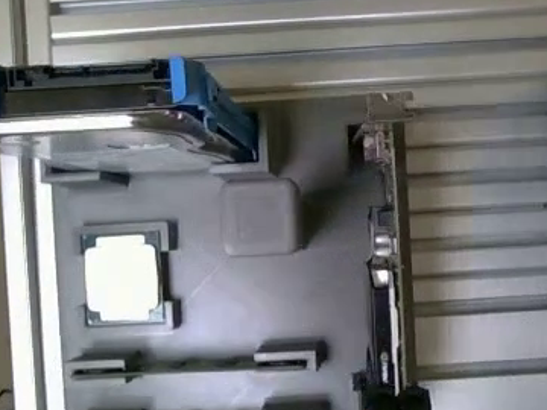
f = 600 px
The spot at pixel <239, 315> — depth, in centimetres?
36.1 centimetres

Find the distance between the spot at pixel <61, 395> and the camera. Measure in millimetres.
383 millimetres

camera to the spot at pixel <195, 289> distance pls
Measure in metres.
0.366 metres

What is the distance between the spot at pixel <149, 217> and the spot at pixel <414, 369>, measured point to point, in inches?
7.2 inches

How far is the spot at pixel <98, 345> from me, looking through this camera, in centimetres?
37.1 centimetres

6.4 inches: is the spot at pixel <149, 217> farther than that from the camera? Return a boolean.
True

